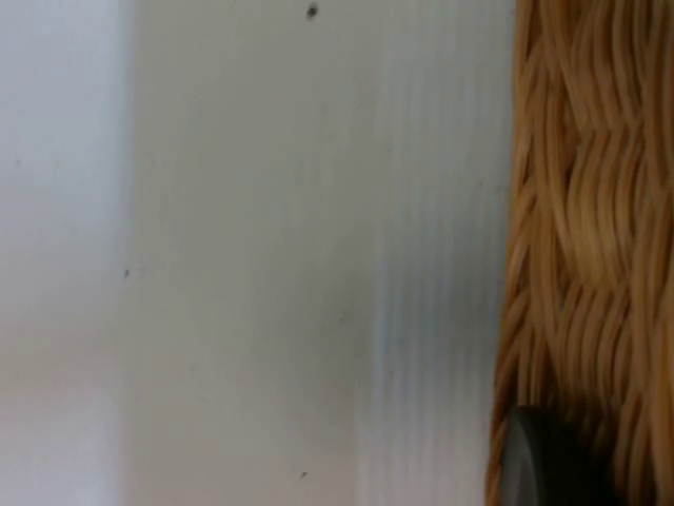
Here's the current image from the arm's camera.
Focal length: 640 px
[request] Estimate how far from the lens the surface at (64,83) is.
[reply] 5.2 inches.
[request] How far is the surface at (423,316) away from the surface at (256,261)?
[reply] 1.7 inches.
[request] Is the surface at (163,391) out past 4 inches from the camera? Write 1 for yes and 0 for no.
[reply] 1
